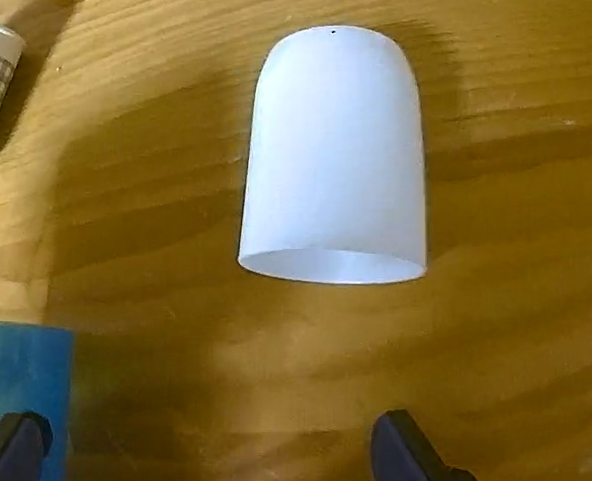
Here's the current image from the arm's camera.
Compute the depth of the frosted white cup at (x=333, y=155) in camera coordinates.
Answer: about 16.9 centimetres
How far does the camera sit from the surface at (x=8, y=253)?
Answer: about 26.2 centimetres
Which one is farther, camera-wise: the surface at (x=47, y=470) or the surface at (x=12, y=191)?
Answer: the surface at (x=12, y=191)
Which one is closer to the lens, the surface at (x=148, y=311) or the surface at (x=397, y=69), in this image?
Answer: the surface at (x=397, y=69)
